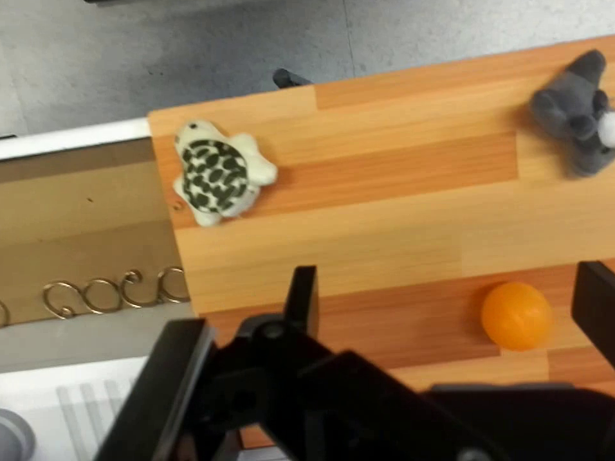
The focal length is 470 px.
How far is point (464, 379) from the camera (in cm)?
33.3
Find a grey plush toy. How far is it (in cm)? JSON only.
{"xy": [573, 112], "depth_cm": 24.6}
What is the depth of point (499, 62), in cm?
28.1
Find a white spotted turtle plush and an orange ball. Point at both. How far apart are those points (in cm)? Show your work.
White spotted turtle plush: at (228, 170), depth: about 27.1 cm
Orange ball: at (516, 312), depth: about 28.8 cm
Offset across the image: about 19.0 cm
Depth offset = 28.8 - 27.1 = 1.7 cm
Total distance = sqrt(offset across the image^2 + depth offset^2) = sqrt(19.0^2 + 1.7^2) = 19.1 cm
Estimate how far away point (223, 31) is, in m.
0.856
